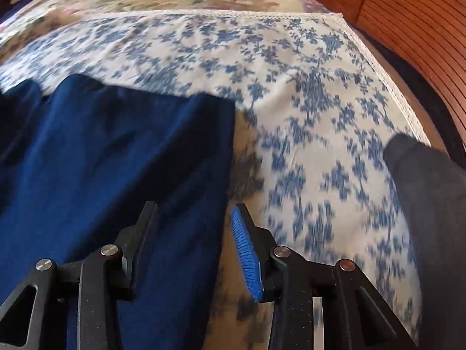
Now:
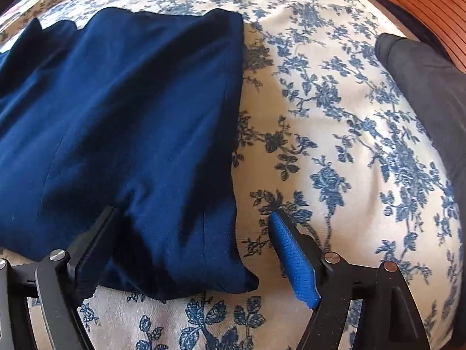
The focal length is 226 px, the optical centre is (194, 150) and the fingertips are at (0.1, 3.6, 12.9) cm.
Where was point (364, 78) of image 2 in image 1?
[365, 197]
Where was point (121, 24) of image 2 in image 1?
[83, 118]
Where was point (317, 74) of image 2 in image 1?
[313, 201]
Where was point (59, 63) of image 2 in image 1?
[19, 161]
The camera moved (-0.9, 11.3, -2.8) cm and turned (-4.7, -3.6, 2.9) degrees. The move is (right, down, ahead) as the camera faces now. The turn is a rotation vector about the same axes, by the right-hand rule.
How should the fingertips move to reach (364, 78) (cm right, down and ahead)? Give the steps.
Same point in image 1: (365, 197)
Lens distortion: too large to triangulate
Depth ≈ 20.6 cm
Right of the camera ≈ 20.7 cm
Down from the camera ≈ -8.7 cm
From the fingertips = (right, down, depth) - fingertips = (20.7, -8.7, 20.6) - (0.1, 3.6, 12.9) = (20.6, -12.3, 7.7) cm
Between the fingers? no
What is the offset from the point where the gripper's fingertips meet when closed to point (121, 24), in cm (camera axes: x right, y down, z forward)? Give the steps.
Same point in image 1: (83, 118)
Lens distortion: too large to triangulate
Depth ≈ 24.0 cm
Right of the camera ≈ -9.1 cm
Down from the camera ≈ -15.7 cm
From the fingertips = (right, down, depth) - fingertips = (-9.1, -15.7, 24.0) - (0.1, 3.6, 12.9) = (-9.2, -19.3, 11.1) cm
Between the fingers? no
